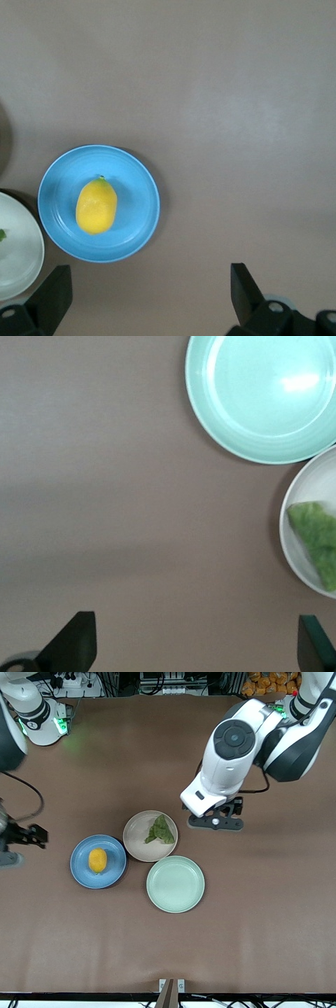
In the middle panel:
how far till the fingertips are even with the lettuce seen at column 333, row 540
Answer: ~0.231 meters
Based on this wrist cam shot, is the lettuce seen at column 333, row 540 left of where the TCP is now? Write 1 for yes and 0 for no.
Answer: 0
